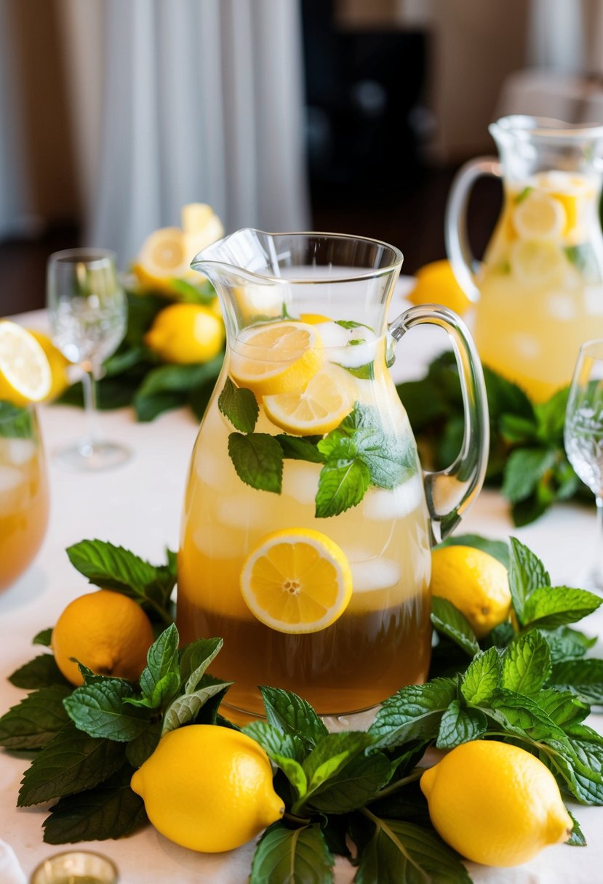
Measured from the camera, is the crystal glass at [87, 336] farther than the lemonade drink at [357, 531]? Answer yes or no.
yes
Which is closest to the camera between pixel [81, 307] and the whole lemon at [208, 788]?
whole lemon at [208, 788]
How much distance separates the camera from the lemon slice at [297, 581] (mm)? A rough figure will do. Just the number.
802
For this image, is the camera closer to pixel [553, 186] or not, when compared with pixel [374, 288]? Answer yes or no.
no
